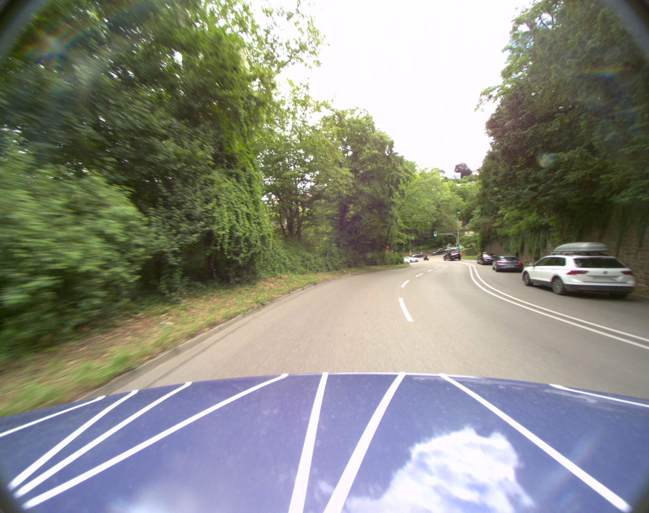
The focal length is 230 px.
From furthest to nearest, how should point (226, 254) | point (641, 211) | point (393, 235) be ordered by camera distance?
1. point (393, 235)
2. point (641, 211)
3. point (226, 254)

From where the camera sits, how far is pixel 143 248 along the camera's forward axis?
4573 mm

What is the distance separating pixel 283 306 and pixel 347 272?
11.6m

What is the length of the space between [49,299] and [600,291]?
13.2 meters

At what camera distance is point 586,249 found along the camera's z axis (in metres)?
8.40

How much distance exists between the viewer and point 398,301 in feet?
26.6

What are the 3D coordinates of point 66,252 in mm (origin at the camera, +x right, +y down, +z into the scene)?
(-3591, -89, 3163)

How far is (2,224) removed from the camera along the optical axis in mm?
2518

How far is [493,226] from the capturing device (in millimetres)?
38568

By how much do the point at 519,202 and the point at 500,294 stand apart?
21.0 ft

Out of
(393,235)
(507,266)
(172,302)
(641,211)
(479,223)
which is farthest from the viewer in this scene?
(479,223)

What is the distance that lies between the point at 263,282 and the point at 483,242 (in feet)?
150

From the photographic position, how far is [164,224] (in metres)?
5.50

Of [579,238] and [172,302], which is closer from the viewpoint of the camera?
[172,302]

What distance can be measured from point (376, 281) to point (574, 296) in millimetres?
8060

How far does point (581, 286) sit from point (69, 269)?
1301 cm

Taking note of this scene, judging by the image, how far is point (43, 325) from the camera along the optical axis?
3.04 meters

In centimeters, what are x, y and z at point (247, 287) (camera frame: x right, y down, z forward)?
(-299, 106, 864)

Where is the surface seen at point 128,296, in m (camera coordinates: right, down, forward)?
(-3.42, 0.65, 3.96)

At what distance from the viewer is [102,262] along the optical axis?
3585mm

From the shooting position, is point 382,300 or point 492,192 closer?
point 382,300

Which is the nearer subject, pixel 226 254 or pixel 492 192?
pixel 226 254

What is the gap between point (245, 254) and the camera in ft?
26.1
